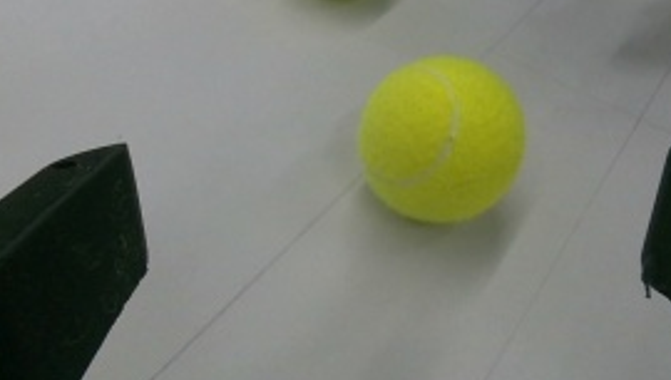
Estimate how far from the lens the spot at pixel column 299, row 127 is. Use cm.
Roughly 26.8cm.
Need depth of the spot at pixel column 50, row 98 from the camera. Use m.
Roughly 0.273m.
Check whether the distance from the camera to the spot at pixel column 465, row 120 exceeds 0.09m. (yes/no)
Yes.
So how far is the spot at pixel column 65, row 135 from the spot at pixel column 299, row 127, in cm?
Roughly 10.8cm.
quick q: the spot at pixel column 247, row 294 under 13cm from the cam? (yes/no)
No.
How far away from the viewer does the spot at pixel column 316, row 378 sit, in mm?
Roughly 184mm.
